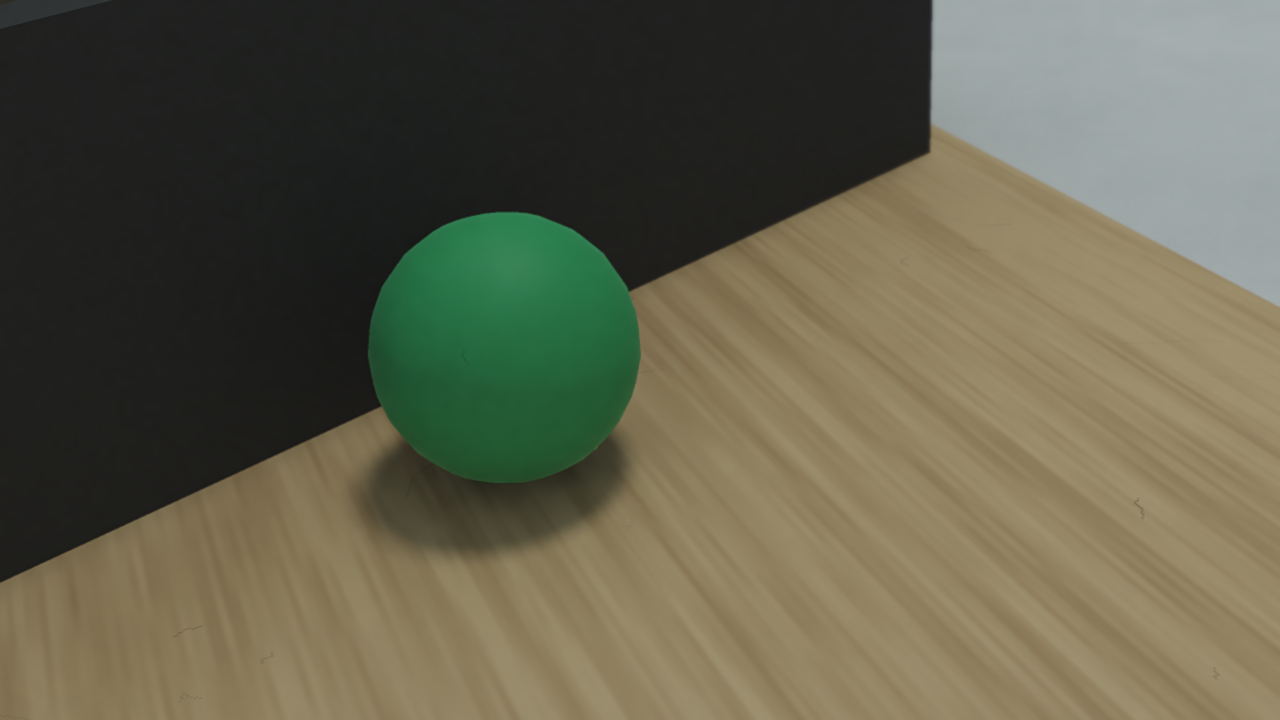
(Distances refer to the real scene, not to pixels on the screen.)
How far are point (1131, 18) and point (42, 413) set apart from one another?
300 millimetres

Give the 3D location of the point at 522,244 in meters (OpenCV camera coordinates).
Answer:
(-0.016, -0.016, 0.202)

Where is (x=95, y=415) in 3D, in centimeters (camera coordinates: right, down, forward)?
(-7.8, 0.8, 21.0)

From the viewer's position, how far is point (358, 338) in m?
0.236

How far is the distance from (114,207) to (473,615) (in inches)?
2.95

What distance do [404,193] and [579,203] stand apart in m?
0.037

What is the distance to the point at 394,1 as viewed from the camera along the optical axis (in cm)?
22.0

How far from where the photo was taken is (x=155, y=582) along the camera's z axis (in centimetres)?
20.6

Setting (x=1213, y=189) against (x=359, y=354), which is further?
(x=1213, y=189)

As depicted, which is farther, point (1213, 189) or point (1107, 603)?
point (1213, 189)

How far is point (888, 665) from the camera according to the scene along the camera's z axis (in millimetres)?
179

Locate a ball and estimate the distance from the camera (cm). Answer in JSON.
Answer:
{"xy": [504, 347], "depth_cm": 19.6}

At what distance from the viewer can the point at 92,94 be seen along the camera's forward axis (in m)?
0.195

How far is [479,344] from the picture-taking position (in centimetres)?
19.6

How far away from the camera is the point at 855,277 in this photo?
27.0 centimetres

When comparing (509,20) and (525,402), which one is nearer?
(525,402)

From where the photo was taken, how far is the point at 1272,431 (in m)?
0.216
